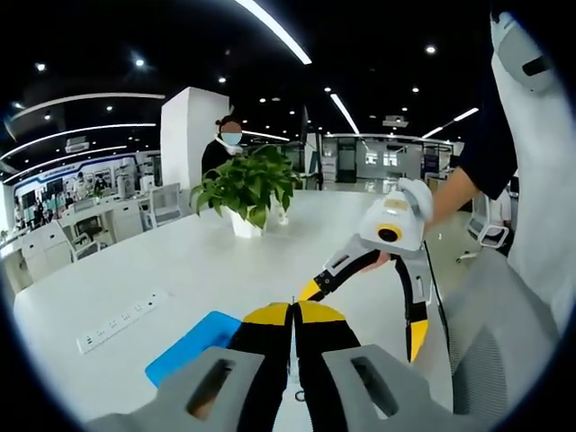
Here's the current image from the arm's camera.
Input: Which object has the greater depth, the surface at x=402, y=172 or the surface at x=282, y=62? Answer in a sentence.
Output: Of the surface at x=402, y=172 and the surface at x=282, y=62, the more remote from the camera is the surface at x=402, y=172.
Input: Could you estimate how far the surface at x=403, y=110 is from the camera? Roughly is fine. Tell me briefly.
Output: The surface at x=403, y=110 is at a depth of 12 ft.
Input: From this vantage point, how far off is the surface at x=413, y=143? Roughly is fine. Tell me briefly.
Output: The surface at x=413, y=143 is at a depth of 15 ft.
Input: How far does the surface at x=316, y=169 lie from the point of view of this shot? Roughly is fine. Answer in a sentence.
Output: The surface at x=316, y=169 has a depth from the camera of 6 ft.
